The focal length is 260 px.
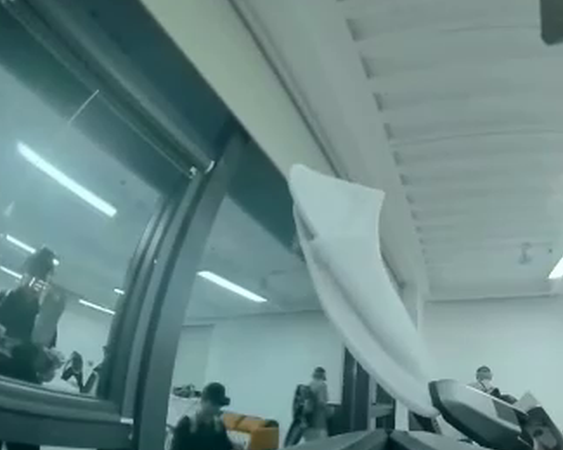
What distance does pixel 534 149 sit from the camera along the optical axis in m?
1.397

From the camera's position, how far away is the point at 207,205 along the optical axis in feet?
2.929

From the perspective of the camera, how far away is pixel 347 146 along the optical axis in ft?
5.291

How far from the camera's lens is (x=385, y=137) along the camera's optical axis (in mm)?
1842

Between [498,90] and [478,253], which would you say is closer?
[498,90]

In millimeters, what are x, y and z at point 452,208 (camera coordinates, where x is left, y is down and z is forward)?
(-1558, -245, 2155)

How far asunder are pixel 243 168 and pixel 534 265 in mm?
3465

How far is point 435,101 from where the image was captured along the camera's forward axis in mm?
1515

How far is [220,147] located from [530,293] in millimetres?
4267

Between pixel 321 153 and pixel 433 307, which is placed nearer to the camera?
pixel 321 153

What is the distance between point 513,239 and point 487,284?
3.784 ft

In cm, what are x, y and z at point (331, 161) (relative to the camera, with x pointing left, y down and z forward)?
(-29.3, -39.8, 166.9)

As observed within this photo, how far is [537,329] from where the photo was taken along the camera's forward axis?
2.238m

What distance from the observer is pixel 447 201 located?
211.7cm

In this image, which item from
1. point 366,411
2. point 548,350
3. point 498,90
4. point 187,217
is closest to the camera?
point 187,217

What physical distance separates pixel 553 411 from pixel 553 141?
3.343m

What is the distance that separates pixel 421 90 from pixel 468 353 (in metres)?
3.302

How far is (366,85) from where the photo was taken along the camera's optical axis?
5.178 feet

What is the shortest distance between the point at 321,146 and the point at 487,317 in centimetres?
339.6

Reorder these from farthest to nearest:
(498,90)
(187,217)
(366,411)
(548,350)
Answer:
(548,350), (366,411), (498,90), (187,217)

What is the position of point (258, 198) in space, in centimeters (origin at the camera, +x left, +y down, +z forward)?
(11.0, -13.1, 138.0)

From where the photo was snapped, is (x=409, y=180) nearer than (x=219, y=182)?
No

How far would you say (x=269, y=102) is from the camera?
121.5 centimetres
